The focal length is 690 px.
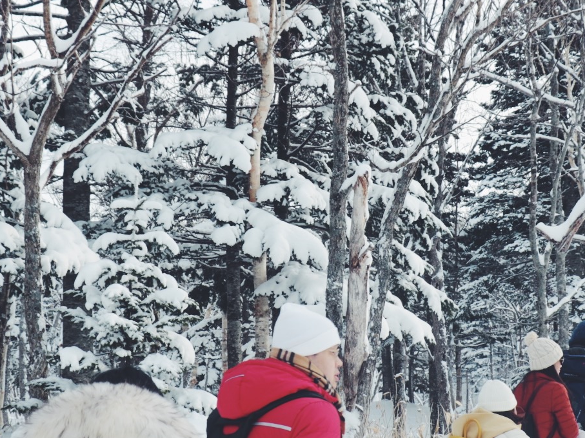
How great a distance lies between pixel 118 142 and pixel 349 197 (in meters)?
7.12

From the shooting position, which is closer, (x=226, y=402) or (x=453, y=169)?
(x=226, y=402)

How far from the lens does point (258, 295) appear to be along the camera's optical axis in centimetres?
1162

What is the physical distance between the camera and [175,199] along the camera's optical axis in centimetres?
1234

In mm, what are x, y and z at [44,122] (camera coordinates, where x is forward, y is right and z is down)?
(6402, -2307, -901)

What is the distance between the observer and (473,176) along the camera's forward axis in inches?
877

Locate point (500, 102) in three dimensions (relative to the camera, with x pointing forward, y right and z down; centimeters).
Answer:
(1927, 581, -324)

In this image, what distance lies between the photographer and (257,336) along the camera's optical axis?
11.7m

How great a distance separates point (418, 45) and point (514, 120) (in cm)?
610

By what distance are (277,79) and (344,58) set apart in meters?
4.91

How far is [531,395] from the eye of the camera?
4.72 m

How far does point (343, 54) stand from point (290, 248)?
387 centimetres

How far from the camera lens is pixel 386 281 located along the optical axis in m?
9.93

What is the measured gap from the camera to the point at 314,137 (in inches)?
555

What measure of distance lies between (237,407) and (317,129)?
1199cm

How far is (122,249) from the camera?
9357 millimetres

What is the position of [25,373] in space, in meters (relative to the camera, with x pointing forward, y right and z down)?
(6.87, -2.67, 1.55)

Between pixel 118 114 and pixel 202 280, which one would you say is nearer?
pixel 118 114

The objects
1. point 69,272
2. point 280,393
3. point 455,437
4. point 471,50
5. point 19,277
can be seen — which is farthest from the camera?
point 19,277

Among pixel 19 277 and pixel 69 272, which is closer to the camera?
pixel 69 272

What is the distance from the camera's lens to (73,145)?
693cm

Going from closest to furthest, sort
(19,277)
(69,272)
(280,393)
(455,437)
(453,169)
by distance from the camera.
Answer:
(280,393), (455,437), (69,272), (19,277), (453,169)

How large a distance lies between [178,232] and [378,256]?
4.17 meters
